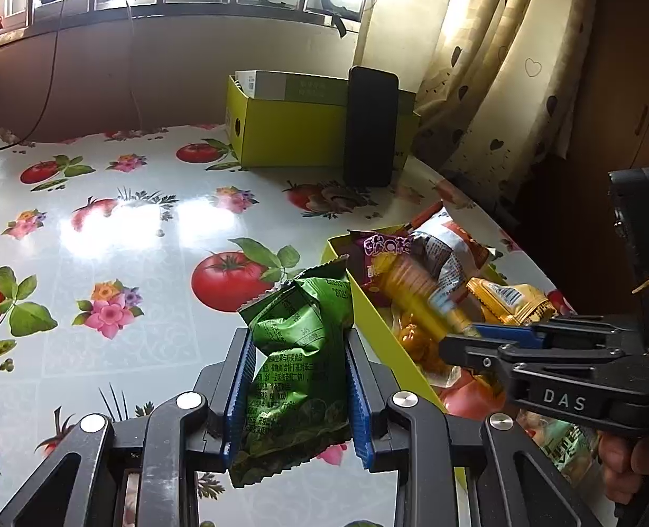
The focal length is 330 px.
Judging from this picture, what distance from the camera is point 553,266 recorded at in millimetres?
862

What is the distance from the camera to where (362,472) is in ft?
0.556

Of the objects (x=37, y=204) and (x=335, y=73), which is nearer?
(x=37, y=204)

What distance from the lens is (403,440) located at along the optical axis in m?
0.071

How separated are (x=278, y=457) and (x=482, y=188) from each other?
99.9cm

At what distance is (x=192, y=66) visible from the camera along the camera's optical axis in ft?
1.640

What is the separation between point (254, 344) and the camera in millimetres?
110

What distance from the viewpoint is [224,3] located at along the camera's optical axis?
0.444 m

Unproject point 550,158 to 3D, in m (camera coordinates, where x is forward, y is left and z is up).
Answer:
(0.806, -0.727, 0.321)

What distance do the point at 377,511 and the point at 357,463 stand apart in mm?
35

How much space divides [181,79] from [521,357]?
2.162 feet

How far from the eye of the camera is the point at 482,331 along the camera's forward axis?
196 mm

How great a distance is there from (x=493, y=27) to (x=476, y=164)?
1.374ft

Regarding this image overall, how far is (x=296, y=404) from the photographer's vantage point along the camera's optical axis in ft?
0.294

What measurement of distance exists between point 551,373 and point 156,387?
0.216m

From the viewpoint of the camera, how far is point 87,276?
221 millimetres

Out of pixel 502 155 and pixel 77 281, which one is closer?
pixel 77 281

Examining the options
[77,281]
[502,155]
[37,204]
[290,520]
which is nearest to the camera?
[290,520]

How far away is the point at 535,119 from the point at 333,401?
3.196 feet

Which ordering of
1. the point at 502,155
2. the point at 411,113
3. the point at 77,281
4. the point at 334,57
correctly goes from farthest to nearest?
the point at 502,155
the point at 334,57
the point at 411,113
the point at 77,281

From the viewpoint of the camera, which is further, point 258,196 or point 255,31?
point 255,31

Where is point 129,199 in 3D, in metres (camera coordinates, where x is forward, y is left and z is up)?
(0.308, 0.215, 0.071)

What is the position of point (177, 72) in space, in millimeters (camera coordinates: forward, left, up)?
(495, 272, 367)
